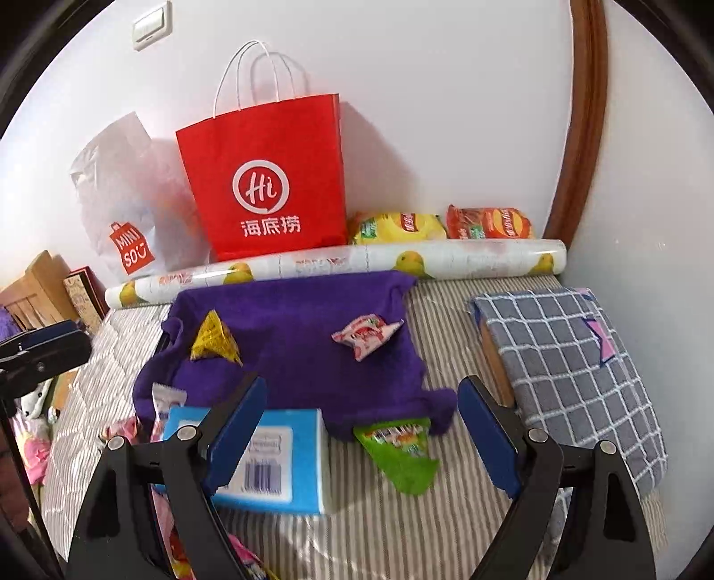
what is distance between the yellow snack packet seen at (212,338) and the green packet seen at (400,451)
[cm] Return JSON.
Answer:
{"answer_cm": 23.4}
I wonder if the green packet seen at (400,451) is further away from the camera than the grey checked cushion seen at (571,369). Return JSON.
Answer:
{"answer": false}
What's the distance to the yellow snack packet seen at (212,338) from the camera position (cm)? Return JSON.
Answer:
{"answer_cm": 28.2}
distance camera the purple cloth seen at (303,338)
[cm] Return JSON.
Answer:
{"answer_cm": 33.9}
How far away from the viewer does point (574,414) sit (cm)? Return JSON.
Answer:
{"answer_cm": 21.3}
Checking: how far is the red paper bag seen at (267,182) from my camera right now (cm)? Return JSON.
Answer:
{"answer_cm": 33.3}
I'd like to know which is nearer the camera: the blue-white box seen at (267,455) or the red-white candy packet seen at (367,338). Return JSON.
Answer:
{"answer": "blue-white box"}
